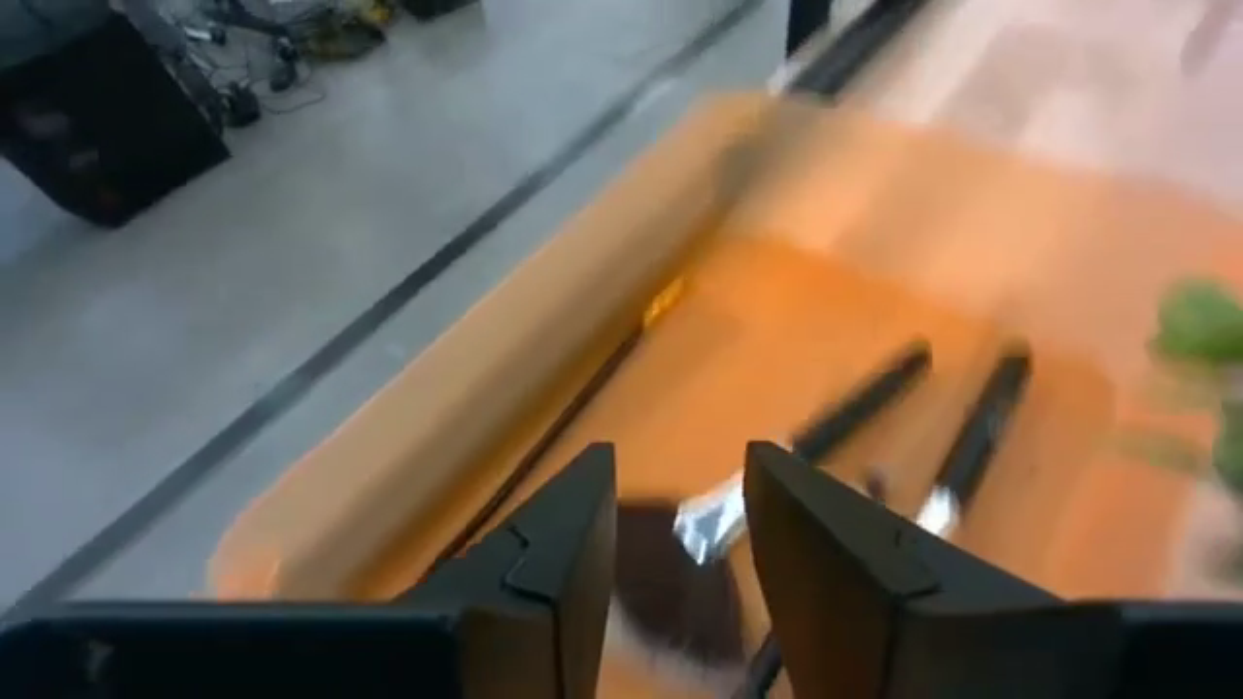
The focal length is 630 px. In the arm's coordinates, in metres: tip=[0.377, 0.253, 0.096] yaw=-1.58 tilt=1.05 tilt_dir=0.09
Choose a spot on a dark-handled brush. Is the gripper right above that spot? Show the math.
Dark-handled brush: at (674, 612)
Spot straight below the gripper: (718, 629)
Error right in the image ≈ -0.012 m
Error up in the image ≈ 0.004 m
Image right, in the arm's axes = (cos(yaw), sin(yaw)) = (cos(-1.58), sin(-1.58)) = (-0.009, -1.000)
Image up, in the arm's axes = (-sin(yaw), cos(yaw)) = (1.000, -0.009)
Move = error right × image right + error up × image up = -0.012 × (-0.009, -1.000) + 0.004 × (1.000, -0.009) = (0.004, 0.012) m
New position = tip + move = (0.377, 0.253) + (0.004, 0.012) = (0.381, 0.265) m
Distance to move = √(0.004² + 0.012²) = 0.013 m
Lined up (within 0.02 m)? 0.013 < 0.02, so yes
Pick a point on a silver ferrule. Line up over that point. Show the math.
Silver ferrule: at (709, 523)
Spot straight below the gripper: (718, 629)
Error right in the image ≈ 0.000 m
Error up in the image ≈ 0.032 m
Image right, in the arm's axes = (cos(yaw), sin(yaw)) = (cos(-1.58), sin(-1.58)) = (-0.009, -1.000)
Image up, in the arm's axes = (-sin(yaw), cos(yaw)) = (1.000, -0.009)
Move = error right × image right + error up × image up = 0.000 × (-0.009, -1.000) + 0.032 × (1.000, -0.009) = (0.032, 0.000) m
New position = tip + move = (0.377, 0.253) + (0.032, 0.000) = (0.409, 0.253) m
Distance to move = √(0.032² + 0.000²) = 0.032 m
Already lined up (within 0.02 m)? 0.032 ≥ 0.02, so no
